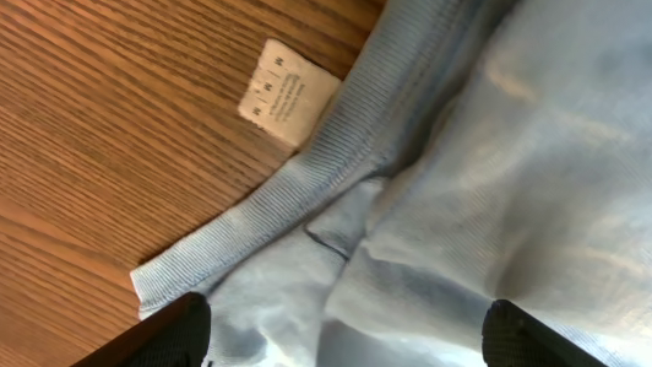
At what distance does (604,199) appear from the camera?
0.101m

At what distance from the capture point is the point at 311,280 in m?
0.141

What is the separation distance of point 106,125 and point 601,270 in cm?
16.6

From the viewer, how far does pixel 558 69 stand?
0.295ft

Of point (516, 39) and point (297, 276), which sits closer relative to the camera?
point (516, 39)

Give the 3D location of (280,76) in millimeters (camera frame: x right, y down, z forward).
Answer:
(-13, -31, 116)

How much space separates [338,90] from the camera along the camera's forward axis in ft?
0.370

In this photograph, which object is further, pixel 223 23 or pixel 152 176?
pixel 152 176

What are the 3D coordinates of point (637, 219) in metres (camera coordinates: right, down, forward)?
(0.083, 0.010, 0.100)

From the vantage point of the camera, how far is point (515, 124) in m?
0.099

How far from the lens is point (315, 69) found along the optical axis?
11.2 cm

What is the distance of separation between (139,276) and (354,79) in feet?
0.397

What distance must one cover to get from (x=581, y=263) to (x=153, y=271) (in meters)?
0.151

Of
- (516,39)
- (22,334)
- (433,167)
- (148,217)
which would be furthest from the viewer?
(22,334)

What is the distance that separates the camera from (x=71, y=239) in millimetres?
182

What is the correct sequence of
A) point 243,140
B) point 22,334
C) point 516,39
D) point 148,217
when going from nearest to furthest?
point 516,39 → point 243,140 → point 148,217 → point 22,334

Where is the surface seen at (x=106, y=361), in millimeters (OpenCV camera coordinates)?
(-34, 28, 64)

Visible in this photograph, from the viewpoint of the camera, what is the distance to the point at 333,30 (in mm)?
106

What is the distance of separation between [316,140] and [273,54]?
2.8 centimetres

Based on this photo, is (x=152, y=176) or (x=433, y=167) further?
(x=152, y=176)

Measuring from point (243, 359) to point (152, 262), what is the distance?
0.173 feet

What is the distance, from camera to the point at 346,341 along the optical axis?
15.1 cm

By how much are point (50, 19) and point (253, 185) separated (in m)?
0.083
